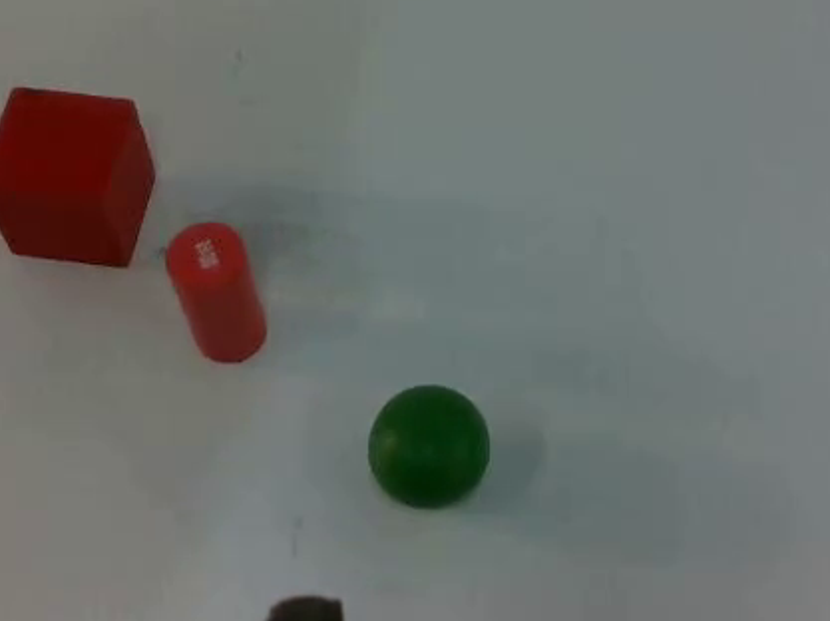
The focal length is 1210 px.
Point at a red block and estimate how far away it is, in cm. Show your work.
Location: (68, 170)
Edge pixels: (57, 257), (76, 93)
Apparent size = √((76 - 57)² + (257 - 93)²) = 165 px
Physical size ≈ 6.5 cm
Distance = focal length × physical size / apparent size = 1210 × 6.5 / 165 = 47.7 cm
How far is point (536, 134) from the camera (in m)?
0.509
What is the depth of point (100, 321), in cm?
47.6
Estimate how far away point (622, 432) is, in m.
0.444
